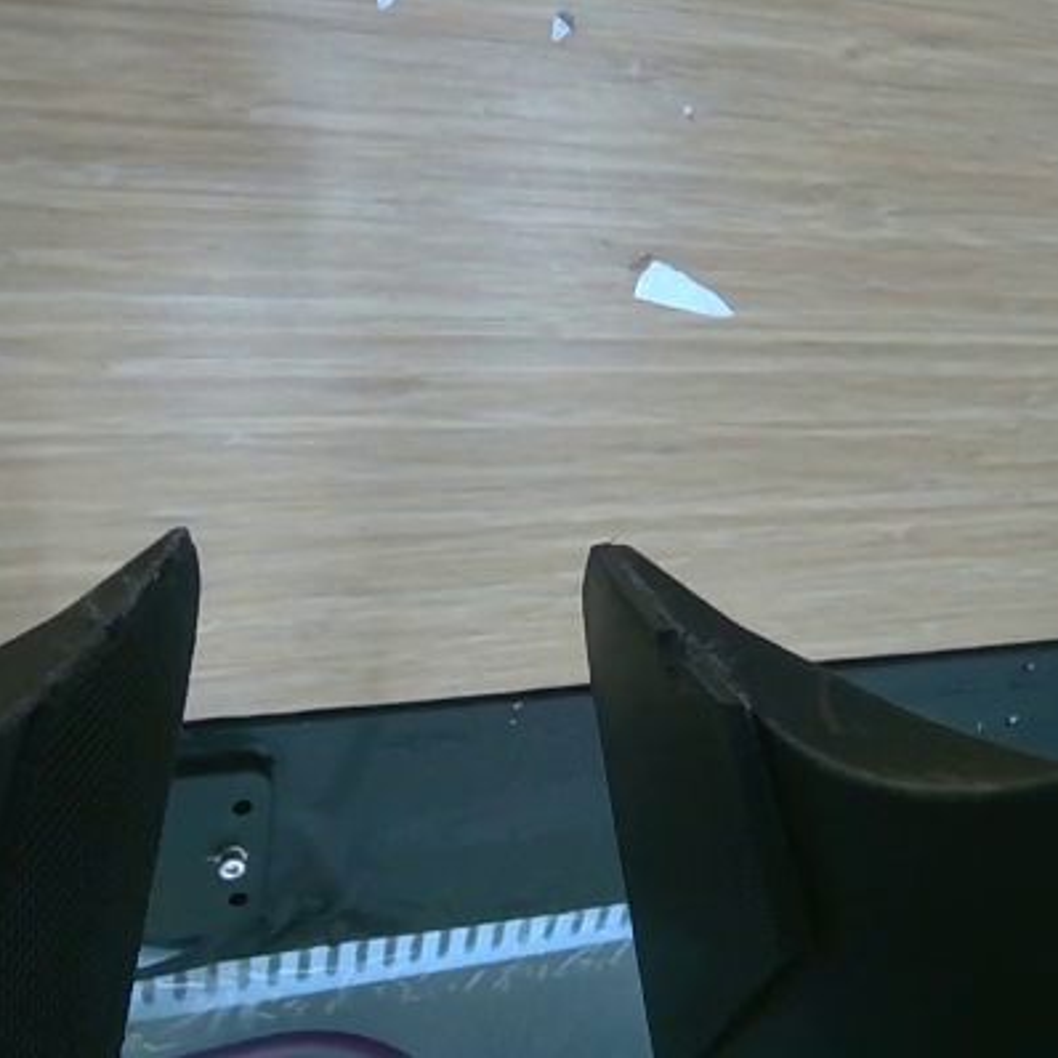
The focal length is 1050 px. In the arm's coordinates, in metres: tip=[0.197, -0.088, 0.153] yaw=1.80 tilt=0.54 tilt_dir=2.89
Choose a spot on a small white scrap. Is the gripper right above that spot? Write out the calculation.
Small white scrap: at (665, 285)
Where the gripper would land: (258, 289)
Error right in the image ~ 0.120 m
Error up in the image ~ -0.008 m
Image right, in the arm's axes = (cos(yaw), sin(yaw)) = (cos(1.80), sin(1.80)) = (-0.227, 0.974)
Image up, in the arm's axes = (-sin(yaw), cos(yaw)) = (-0.974, -0.227)
Move = error right * image right + error up * image up = 0.120 * (-0.227, 0.974) + (-0.008) * (-0.974, -0.227) = (-0.019, 0.119) m
Target = tip + move = (0.197, -0.088) + (-0.019, 0.119) = (0.178, 0.031) m
Distance to move = sqrt((-0.019)**2 + 0.119**2) = 0.121 m
Lined up (within 0.02 m)? 0.121 >= 0.02, so no
